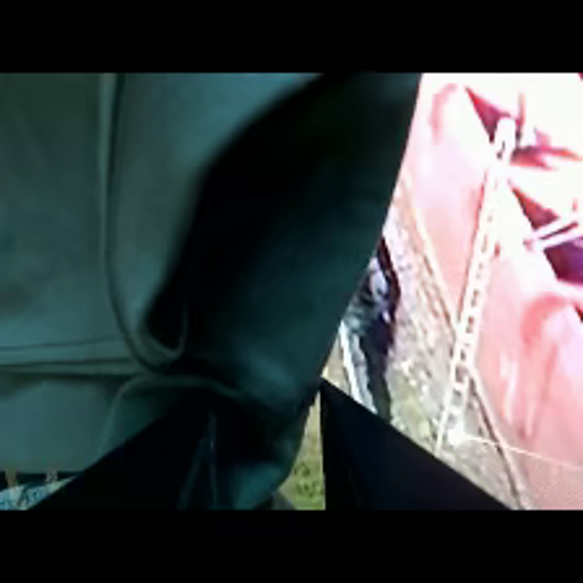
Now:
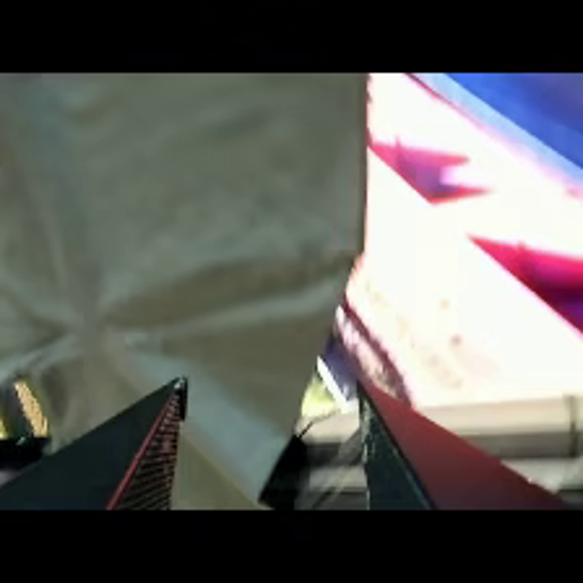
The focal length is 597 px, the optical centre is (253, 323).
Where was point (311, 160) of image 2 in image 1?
out of view
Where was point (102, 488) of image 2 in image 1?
on the gripper
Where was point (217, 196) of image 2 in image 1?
out of view
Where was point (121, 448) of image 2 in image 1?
on the gripper
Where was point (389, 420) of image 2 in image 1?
on the gripper
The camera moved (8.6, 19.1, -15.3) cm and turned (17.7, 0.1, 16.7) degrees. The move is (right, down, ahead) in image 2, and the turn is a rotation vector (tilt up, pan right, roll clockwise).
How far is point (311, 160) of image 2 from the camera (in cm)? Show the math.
In image 1: out of view, so can't triangulate
Depth by eye: about 28.1 cm
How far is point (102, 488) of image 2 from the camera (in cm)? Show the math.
In image 1: it moves with the camera, so can't triangulate
Depth by eye: about 10.6 cm
